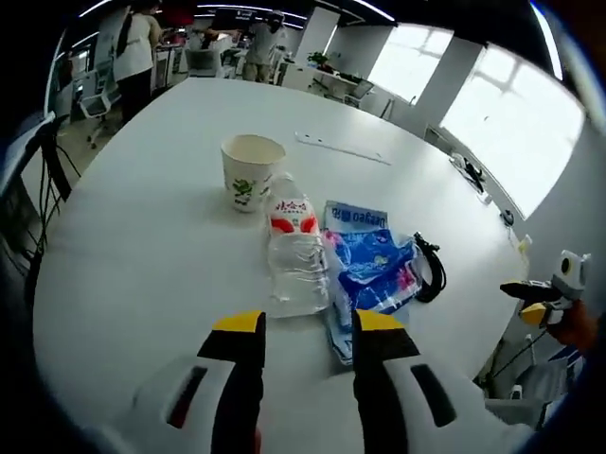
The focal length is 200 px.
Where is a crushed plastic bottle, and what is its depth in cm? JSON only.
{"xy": [295, 248], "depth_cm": 18.2}
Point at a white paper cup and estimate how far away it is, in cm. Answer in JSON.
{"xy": [251, 186], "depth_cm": 21.1}
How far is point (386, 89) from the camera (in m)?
2.99
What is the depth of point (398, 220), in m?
0.35
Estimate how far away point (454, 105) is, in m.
1.85
